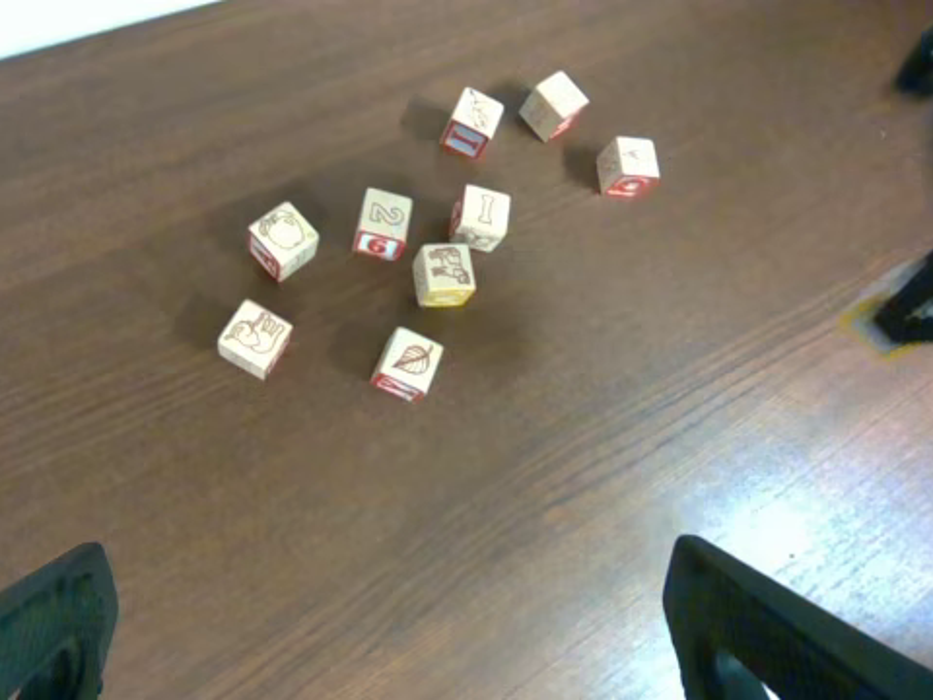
Is the top block near (477, 113) less than 69 centimeters from where the fingers end? Reply YES or NO.
=> YES
